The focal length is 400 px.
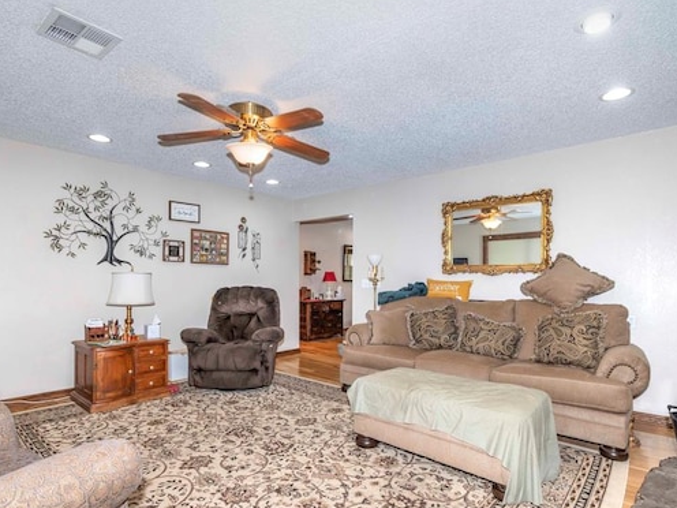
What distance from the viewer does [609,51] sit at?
7.18 feet

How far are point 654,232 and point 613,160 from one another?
72cm

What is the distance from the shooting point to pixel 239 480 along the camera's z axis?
231 centimetres

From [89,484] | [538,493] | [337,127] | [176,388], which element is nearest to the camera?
[89,484]

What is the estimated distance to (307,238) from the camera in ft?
28.0

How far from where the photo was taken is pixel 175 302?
16.1 feet

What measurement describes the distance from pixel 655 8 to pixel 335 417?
10.9 feet

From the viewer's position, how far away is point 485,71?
242cm

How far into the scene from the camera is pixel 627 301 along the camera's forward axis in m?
3.50

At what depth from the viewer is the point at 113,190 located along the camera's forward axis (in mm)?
4398

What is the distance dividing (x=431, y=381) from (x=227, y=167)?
330 cm

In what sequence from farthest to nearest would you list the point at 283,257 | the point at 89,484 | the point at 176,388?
the point at 283,257 > the point at 176,388 > the point at 89,484

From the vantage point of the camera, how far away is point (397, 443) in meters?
2.56

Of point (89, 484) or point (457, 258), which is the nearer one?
point (89, 484)

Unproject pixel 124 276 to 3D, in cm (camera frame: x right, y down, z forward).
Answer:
(-209, 22, 385)

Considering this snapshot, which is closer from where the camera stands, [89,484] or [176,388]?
[89,484]

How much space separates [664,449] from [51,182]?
226 inches

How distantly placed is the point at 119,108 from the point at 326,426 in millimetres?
2948

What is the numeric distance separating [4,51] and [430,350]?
150 inches

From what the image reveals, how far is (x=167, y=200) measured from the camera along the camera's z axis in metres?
4.87

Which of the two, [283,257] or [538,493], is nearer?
[538,493]

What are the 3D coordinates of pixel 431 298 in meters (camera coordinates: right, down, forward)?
(1.04, 0.50, 4.39)

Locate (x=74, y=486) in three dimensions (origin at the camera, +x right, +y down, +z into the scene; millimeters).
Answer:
(-700, 617, 1026)
